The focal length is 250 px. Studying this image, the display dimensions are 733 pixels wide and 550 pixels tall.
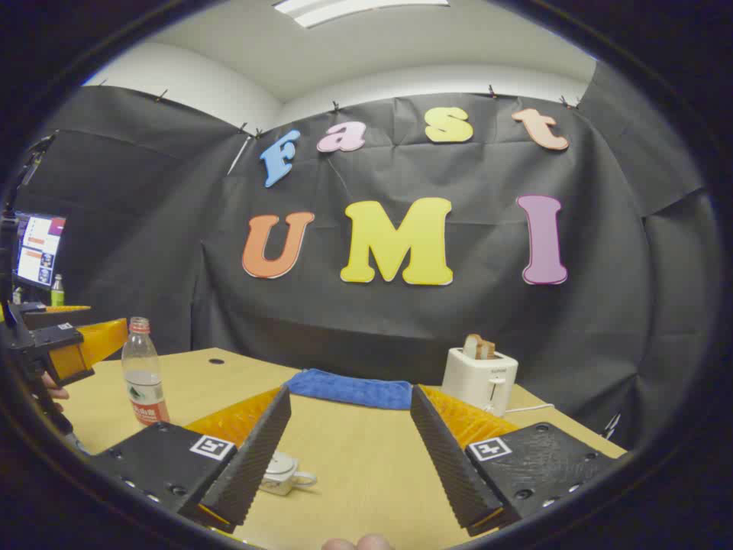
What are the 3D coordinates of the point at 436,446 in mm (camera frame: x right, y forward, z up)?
(34, 83, -90)

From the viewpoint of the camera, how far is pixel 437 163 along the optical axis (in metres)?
0.762

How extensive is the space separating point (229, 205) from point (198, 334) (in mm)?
757

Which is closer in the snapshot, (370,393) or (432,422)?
(432,422)

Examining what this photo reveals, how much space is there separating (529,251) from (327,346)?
70.0cm

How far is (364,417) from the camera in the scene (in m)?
0.447

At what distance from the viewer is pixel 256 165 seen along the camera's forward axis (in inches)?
44.95

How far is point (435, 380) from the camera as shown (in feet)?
2.133

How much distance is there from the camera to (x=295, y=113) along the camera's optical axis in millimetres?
1622

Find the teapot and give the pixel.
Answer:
(282, 473)

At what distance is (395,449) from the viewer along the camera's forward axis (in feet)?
1.045

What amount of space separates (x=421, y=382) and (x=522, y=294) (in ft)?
1.372

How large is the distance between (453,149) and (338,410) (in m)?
1.002

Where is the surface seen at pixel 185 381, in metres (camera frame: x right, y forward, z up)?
(-0.469, 0.444, -0.315)

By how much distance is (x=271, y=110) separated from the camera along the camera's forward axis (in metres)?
1.553

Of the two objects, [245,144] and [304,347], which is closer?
[304,347]

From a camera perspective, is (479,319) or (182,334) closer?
(479,319)

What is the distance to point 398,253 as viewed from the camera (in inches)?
29.25
